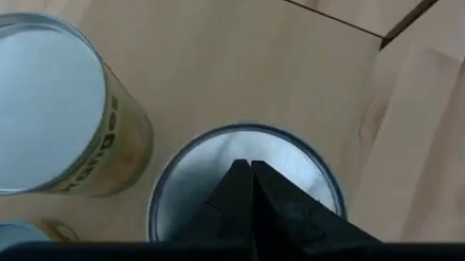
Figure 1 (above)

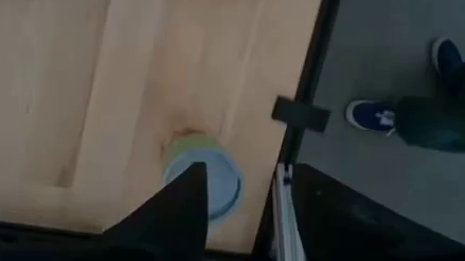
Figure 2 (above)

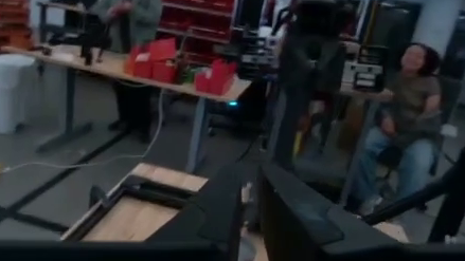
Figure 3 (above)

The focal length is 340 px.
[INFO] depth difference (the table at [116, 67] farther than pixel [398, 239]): 67 in
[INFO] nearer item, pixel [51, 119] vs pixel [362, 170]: Pixel [362, 170]
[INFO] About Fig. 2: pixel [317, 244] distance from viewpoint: 3 in
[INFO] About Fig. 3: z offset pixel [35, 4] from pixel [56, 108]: 48 in
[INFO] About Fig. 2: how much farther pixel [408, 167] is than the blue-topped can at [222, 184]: 38 in
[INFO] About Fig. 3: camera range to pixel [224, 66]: 94 in
